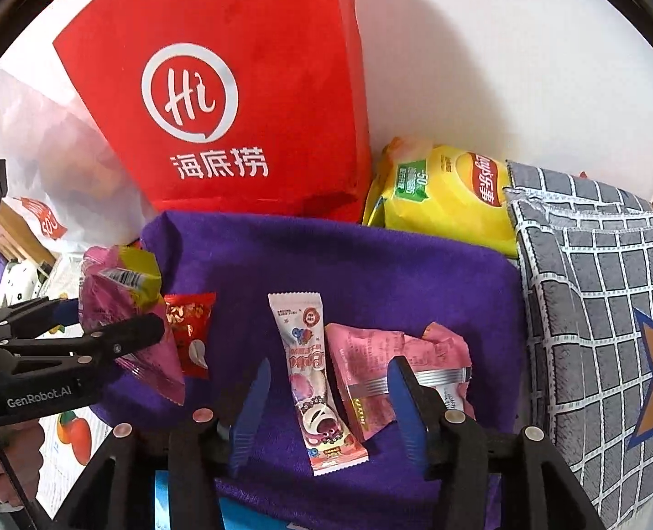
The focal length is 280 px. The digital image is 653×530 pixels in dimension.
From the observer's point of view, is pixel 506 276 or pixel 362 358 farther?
pixel 506 276

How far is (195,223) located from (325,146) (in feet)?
0.510

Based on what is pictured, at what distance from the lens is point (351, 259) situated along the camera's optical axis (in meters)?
0.227

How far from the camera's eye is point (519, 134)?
23.1 cm

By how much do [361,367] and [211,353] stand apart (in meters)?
0.123

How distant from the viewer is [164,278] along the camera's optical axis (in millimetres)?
245

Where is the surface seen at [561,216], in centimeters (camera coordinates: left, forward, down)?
(-21.1, 18.6, -5.0)

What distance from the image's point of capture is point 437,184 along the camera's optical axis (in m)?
0.221

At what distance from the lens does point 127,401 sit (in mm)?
178

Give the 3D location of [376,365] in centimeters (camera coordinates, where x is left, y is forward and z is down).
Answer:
(-2.8, 14.8, 5.6)

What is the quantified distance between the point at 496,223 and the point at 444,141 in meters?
0.115

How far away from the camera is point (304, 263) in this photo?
0.238 metres

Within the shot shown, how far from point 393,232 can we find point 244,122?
135 mm

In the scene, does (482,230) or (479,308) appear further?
(482,230)

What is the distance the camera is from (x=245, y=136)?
17.7 cm

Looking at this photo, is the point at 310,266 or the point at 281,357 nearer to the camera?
the point at 281,357

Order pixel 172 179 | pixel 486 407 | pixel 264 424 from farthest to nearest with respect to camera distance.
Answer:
1. pixel 172 179
2. pixel 264 424
3. pixel 486 407

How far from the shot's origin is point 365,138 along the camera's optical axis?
0.720 ft

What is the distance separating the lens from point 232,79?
0.456 feet

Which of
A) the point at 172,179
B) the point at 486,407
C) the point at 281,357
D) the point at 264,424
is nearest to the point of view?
the point at 486,407

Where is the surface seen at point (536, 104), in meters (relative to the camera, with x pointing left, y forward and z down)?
(-0.216, 0.195, -0.175)

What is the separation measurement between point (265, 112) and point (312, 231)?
101mm

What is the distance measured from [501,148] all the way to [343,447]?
0.325 meters
